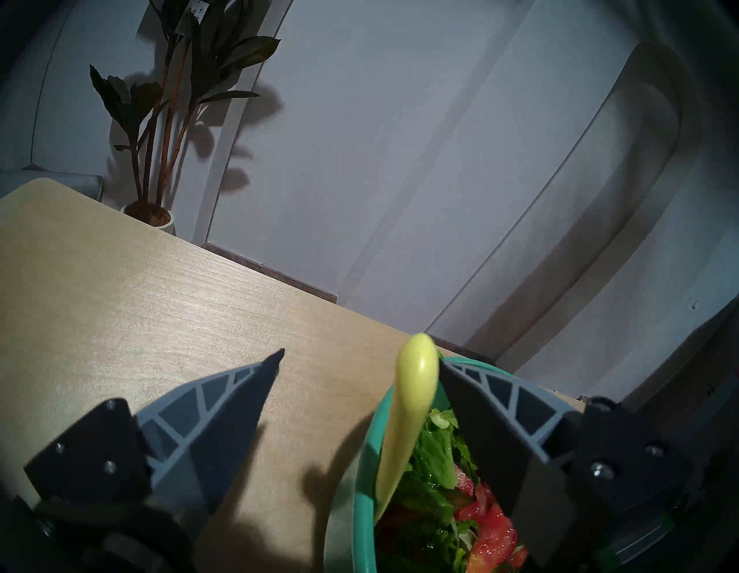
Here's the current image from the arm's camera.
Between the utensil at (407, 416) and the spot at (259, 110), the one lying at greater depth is the spot at (259, 110).
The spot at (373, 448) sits 11.7 cm from the camera.
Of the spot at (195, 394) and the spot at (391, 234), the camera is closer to the spot at (195, 394).
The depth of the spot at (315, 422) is 19.7 cm.
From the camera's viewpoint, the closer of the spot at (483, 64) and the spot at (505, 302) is the spot at (483, 64).
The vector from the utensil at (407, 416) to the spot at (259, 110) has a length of 141.4 cm.
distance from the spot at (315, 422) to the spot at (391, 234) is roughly 116.2 cm
